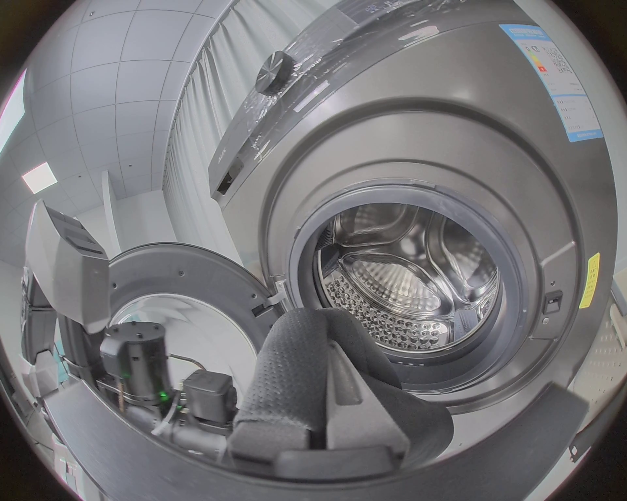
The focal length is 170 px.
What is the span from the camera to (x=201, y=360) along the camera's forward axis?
0.774ft

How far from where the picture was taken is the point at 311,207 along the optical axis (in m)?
0.210

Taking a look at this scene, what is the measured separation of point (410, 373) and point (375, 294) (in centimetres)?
30.2

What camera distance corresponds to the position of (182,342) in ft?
0.741

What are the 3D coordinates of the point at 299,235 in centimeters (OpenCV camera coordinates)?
(-2.0, -2.0, 23.3)

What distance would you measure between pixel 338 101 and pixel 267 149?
4.48 inches

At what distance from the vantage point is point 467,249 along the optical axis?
0.330 m

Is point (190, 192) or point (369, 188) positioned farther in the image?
point (190, 192)

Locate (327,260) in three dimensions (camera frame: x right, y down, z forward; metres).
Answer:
(0.040, 0.032, 0.506)

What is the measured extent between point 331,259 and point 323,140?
0.390 m

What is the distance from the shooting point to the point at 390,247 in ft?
1.485

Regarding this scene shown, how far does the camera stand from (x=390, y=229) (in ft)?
1.433

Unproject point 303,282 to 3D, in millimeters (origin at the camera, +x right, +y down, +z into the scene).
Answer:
(-19, 58, 297)

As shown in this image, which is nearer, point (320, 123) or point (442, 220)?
point (320, 123)

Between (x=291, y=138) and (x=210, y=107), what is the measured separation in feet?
5.440

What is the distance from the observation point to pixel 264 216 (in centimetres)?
26.6

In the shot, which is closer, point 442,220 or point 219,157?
point 219,157

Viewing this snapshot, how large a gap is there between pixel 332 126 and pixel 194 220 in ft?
8.277

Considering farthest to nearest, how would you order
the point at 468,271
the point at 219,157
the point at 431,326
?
the point at 431,326 → the point at 468,271 → the point at 219,157

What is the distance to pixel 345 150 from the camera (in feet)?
0.512

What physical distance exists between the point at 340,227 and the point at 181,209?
3101 mm

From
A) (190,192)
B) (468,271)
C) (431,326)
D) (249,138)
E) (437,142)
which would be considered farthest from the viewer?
(190,192)

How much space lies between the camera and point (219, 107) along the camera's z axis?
38.23 inches
